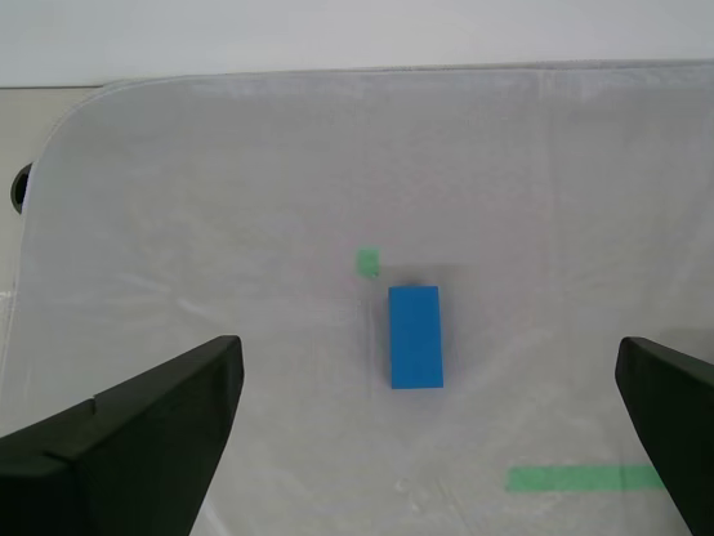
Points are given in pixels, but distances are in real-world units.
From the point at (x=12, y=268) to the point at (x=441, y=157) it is 0.396 m.
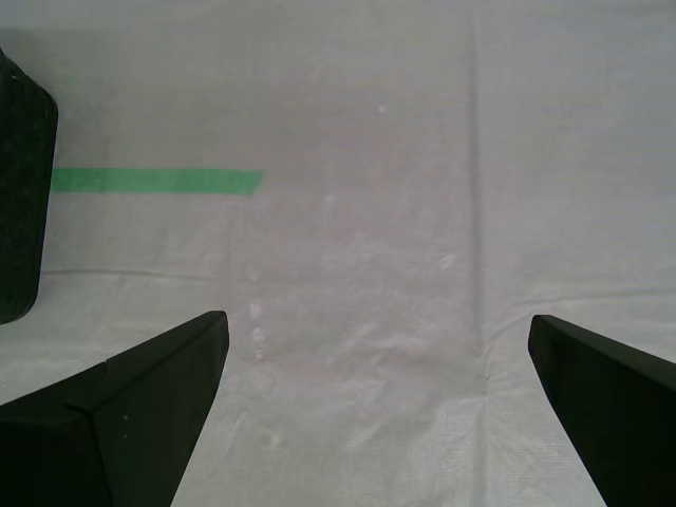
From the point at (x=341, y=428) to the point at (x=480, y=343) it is 0.116 m.
